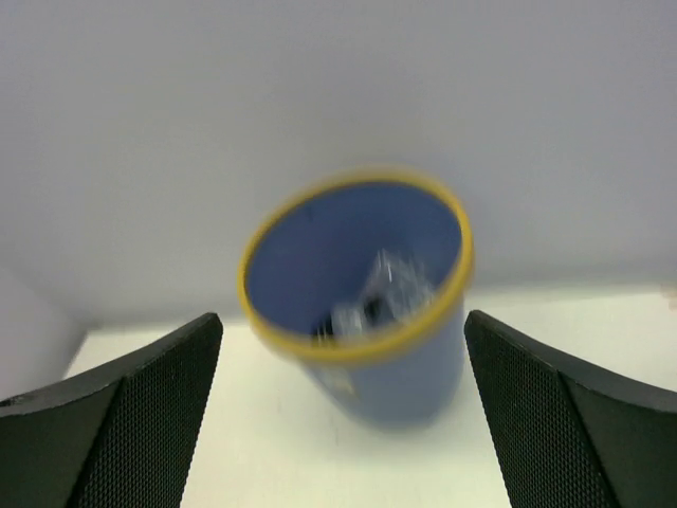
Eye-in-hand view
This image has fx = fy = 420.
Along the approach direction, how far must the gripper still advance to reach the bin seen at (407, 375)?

approximately 9.9 cm

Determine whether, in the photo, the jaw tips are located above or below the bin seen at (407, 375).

above

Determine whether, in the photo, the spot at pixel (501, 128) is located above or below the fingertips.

above

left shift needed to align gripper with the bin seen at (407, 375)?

no

